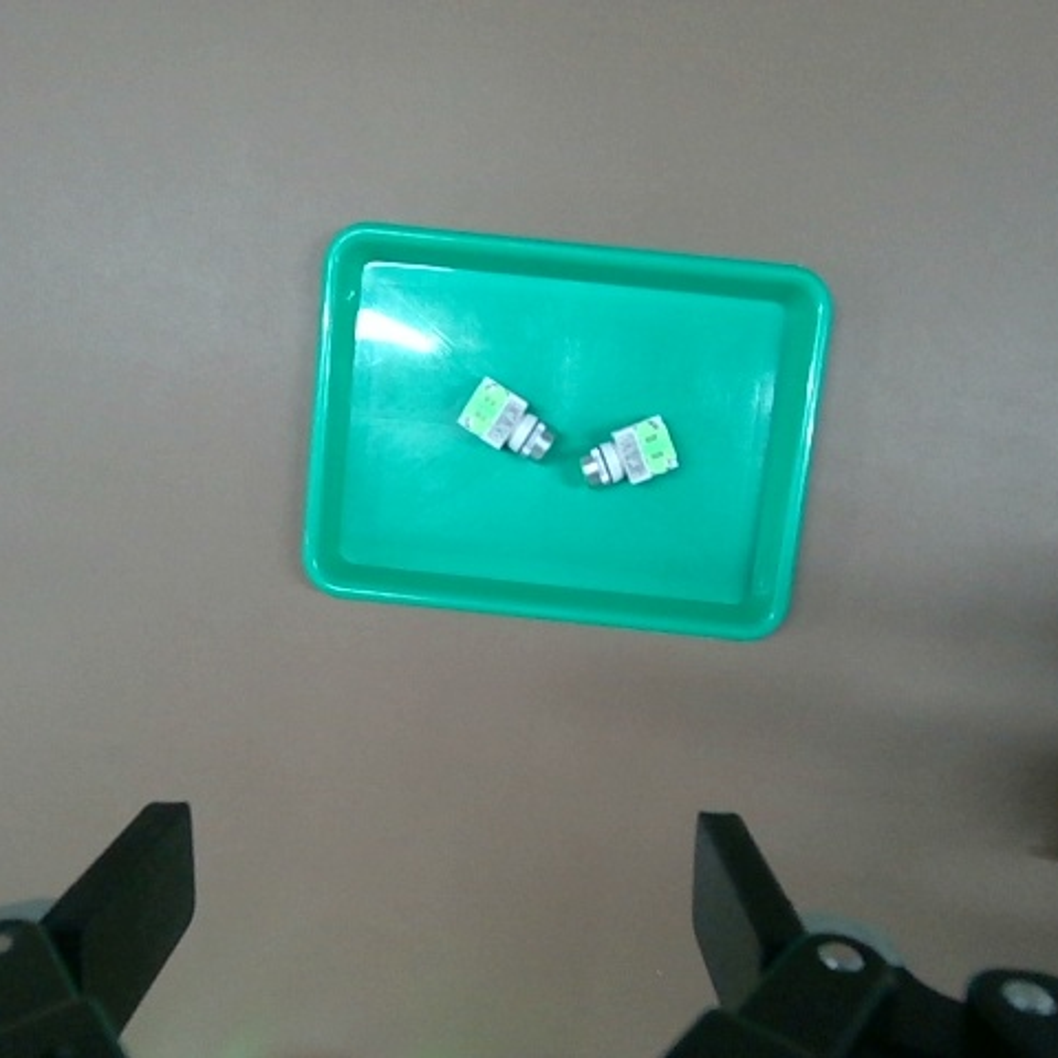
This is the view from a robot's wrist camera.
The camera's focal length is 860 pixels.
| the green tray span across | 0.335 metres |
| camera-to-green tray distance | 0.611 metres |
